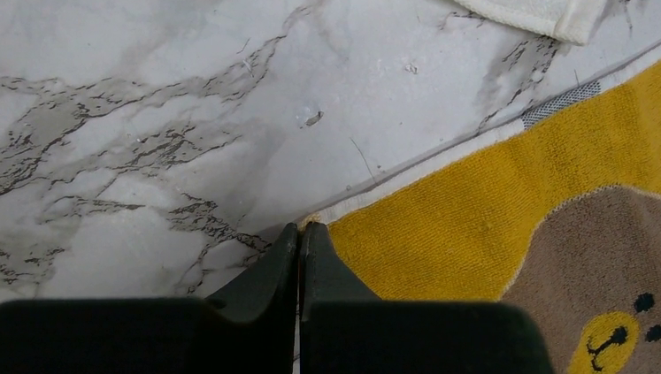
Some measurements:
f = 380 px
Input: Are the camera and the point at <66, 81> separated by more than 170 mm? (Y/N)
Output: N.
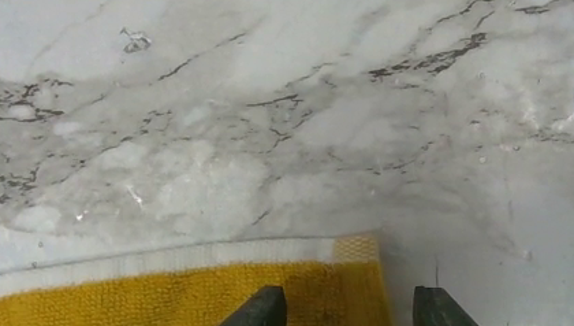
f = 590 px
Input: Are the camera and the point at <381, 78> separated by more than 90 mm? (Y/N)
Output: Y.
